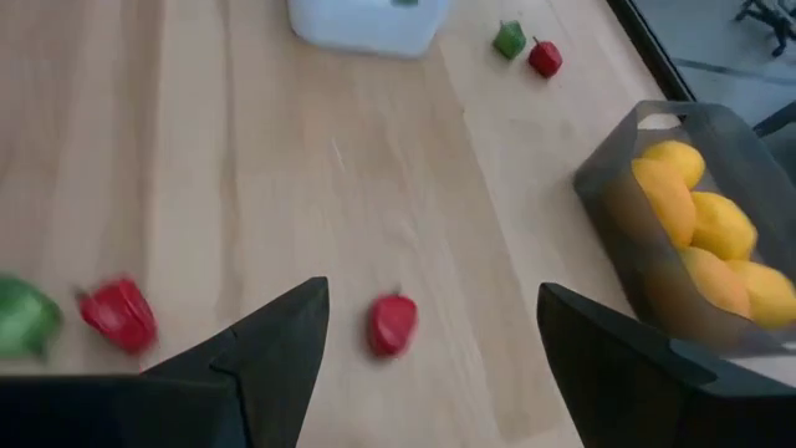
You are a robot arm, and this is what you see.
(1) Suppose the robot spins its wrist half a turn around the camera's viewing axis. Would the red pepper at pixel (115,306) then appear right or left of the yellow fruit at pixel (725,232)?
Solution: Right
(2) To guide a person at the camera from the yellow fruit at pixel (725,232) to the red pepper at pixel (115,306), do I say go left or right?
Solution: Left
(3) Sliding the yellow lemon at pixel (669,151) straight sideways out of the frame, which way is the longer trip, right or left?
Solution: Left
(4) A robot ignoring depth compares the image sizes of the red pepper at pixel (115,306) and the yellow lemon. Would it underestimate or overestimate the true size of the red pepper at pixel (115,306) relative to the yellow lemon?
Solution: Overestimate
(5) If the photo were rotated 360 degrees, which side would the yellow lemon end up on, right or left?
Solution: Right
